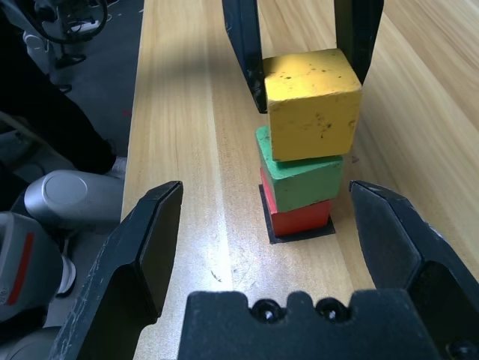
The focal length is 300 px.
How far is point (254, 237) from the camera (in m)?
0.219
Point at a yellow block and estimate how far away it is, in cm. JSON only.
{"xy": [313, 88], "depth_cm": 12.9}
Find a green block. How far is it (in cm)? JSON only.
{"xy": [300, 183], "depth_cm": 16.8}
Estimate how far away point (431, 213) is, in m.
0.206
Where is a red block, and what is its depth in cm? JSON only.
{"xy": [311, 217], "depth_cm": 20.2}
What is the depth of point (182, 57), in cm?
37.1
